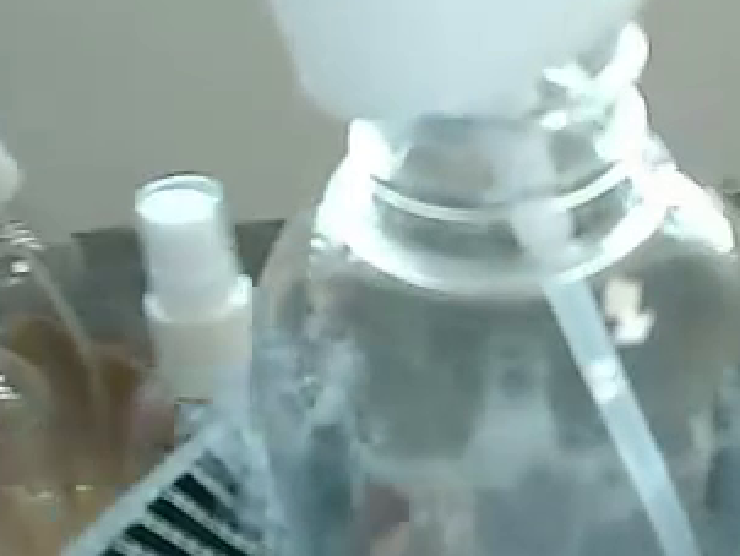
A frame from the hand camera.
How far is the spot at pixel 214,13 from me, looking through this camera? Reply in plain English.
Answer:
It's 42.6 centimeters away.
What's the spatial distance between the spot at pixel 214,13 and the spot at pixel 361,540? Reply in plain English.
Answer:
approx 36.2 centimeters
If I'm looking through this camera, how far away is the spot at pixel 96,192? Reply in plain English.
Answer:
Estimated at 46.6 centimeters.
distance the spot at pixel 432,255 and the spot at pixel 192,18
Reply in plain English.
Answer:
It comes to 36.9 centimeters.
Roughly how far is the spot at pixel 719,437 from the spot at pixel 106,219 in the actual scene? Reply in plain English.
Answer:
Looks like 41.3 centimeters.
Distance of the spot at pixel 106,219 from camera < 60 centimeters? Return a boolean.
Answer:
true
